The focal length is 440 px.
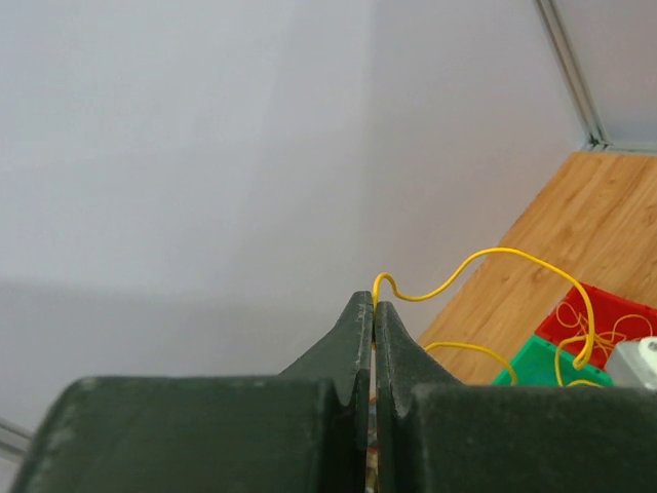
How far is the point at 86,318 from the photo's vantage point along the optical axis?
0.68 meters

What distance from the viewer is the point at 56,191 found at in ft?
2.06

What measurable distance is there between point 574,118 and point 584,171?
0.468ft

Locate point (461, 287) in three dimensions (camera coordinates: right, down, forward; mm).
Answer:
(303, 92, 979)

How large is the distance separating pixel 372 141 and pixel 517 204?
424 millimetres

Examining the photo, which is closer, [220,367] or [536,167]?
[220,367]

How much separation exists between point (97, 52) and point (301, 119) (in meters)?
0.29

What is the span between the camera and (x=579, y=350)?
641 mm

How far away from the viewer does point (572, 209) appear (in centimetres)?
92.1

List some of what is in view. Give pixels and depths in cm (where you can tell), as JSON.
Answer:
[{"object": "red bin", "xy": [642, 316], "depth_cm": 60.7}, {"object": "thin yellow strand", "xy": [498, 250]}]

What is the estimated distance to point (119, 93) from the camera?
2.063 ft

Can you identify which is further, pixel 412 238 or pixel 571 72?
pixel 571 72

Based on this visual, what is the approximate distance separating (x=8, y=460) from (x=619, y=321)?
0.93 m

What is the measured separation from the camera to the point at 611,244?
79.5 centimetres

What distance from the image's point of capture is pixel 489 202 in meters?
0.96

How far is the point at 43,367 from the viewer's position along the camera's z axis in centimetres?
67.3

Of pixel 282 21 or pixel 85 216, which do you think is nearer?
pixel 85 216

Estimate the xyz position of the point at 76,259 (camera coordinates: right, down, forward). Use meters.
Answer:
(-0.350, 0.018, 0.658)
